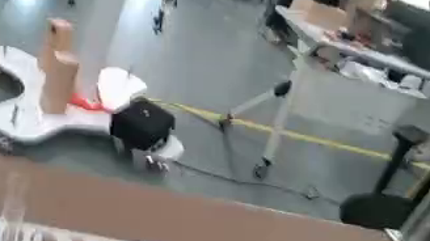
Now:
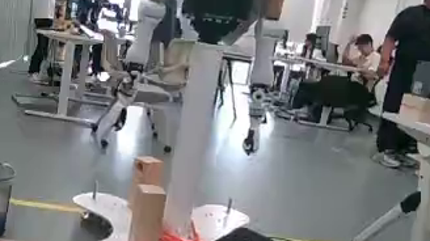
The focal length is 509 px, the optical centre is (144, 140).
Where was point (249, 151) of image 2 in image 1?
[157, 30]
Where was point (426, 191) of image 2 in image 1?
[296, 82]
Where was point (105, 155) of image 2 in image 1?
[9, 1]
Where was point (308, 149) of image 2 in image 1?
[203, 15]
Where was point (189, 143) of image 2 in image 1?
[104, 16]
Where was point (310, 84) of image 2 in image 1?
out of view
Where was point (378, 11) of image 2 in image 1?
out of view
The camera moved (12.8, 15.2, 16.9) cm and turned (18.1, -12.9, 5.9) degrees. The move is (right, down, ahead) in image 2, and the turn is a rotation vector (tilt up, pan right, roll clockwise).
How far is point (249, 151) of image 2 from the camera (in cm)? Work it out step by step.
In image 1: (157, 30)
Lens distortion: small
With the camera's turn undone = (157, 30) rotated by (-18.1, 12.9, -5.9) degrees = (270, 185)
Shift in y = 185 - 151 = 34 px
Pixels from centre = 185 - 140 = 45 px
Depth = (focal length * move down - pixels from centre * move ahead) / shift = (509 * 15.2 - 45 * 16.9) / 34 = (7736.8 - 760.5) / 34 = 6976.3 / 34 = 205.2 cm
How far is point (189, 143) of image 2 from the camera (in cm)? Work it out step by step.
In image 1: (104, 16)
Lens distortion: small
With the camera's turn undone = (104, 16) rotated by (-18.1, 12.9, -5.9) degrees = (215, 178)
Shift in y = 178 - 143 = 35 px
Pixels from centre = 178 - 140 = 38 px
Depth = (focal length * move down - pixels from centre * move ahead) / shift = (509 * 15.2 - 38 * 16.9) / 35 = (7736.8 - 642.2) / 35 = 7094.6 / 35 = 202.7 cm
